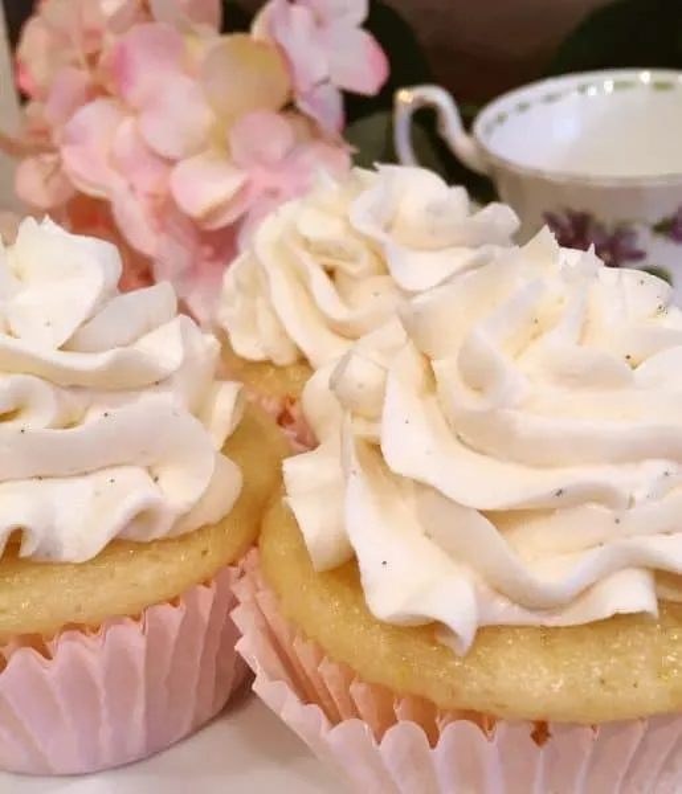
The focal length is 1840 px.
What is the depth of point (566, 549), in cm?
32.4
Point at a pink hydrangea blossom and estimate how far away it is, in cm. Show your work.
Location: (252, 171)
Endpoints: (176, 200), (342, 147)
Span in pixels = sqrt((342 - 176)^2 + (200 - 147)^2) = 174 px
Physical span: about 4.2 cm
Depth = focal length * physical span / span in pixels = 1840 * 4.2 / 174 = 44.4 cm
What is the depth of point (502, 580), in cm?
31.8
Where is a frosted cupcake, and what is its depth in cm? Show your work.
Location: (344, 271)
Endpoints: (225, 348), (464, 192)
Span in pixels = sqrt((464 - 225)^2 + (348 - 192)^2) = 285 px
Physical span: about 6.3 cm
Depth = focal length * physical span / span in pixels = 1840 * 6.3 / 285 = 40.7 cm
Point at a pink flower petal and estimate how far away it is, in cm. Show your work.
Location: (195, 264)
Endpoints: (187, 219), (204, 322)
Span in pixels = sqrt((204 - 187)^2 + (322 - 219)^2) = 104 px
Physical span: about 2.6 cm
Depth = focal length * physical span / span in pixels = 1840 * 2.6 / 104 = 46.0 cm
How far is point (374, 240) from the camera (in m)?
0.40
